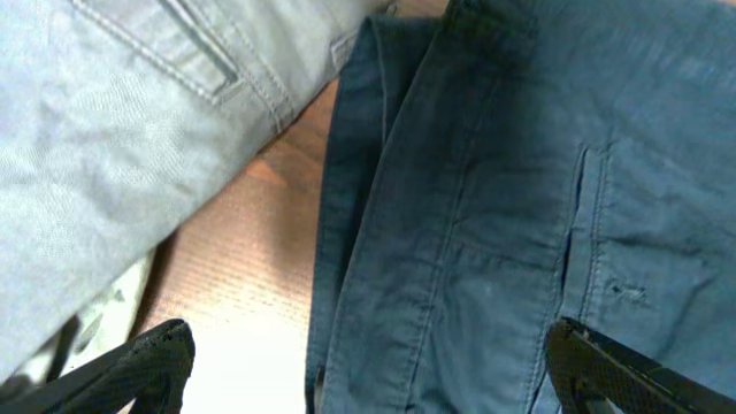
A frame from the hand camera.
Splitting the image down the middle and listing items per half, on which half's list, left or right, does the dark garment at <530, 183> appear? right
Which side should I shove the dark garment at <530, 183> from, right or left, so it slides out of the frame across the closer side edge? left
